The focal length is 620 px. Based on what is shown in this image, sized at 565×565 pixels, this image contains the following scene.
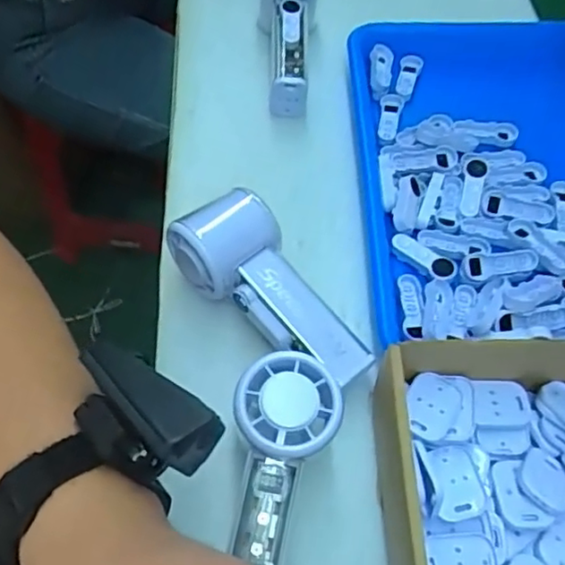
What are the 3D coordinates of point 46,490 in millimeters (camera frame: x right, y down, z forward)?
(-95, 83, 246)

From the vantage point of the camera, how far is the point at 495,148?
50.2cm

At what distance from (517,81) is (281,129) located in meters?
0.223

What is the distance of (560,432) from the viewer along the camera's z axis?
36.4 centimetres

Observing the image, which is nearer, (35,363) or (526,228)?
(35,363)

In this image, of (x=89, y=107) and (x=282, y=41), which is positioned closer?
(x=282, y=41)

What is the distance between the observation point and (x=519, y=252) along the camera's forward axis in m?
0.433

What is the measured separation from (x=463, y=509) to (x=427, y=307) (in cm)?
13.6

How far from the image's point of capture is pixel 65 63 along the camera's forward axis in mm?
833

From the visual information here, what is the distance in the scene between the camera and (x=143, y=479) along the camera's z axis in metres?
0.270

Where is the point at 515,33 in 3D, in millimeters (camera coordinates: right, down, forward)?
(205, -220, 554)

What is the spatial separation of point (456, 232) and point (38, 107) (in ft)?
2.264

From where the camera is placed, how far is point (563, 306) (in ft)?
1.360

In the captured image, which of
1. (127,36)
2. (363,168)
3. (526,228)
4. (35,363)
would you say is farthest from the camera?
(127,36)

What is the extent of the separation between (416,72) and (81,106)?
0.511 m

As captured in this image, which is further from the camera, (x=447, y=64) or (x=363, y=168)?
(x=447, y=64)

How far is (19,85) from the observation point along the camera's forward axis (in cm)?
86.7

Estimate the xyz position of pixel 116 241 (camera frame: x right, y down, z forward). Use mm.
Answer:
(-341, -84, 1268)

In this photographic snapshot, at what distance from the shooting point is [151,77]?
823 millimetres

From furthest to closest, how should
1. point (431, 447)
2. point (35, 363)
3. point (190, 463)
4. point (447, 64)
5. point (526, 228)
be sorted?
point (447, 64) → point (526, 228) → point (431, 447) → point (35, 363) → point (190, 463)

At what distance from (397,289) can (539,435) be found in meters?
0.127

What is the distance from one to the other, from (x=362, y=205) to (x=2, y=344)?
0.287 meters

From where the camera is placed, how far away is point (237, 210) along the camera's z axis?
0.391 m
